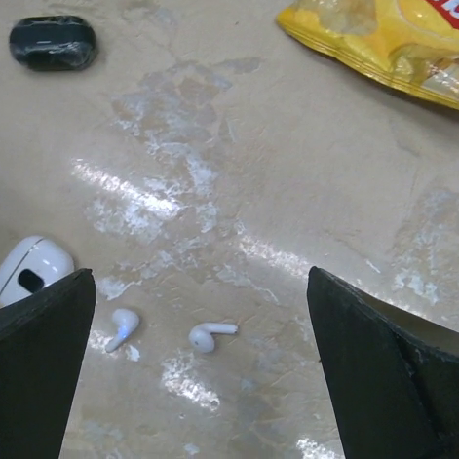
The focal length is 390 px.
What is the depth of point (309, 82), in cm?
27.7
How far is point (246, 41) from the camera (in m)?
0.29
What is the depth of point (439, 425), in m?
0.07
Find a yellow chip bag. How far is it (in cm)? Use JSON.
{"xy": [415, 35], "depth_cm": 25.6}
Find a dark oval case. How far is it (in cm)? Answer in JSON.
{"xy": [53, 42], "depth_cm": 27.7}
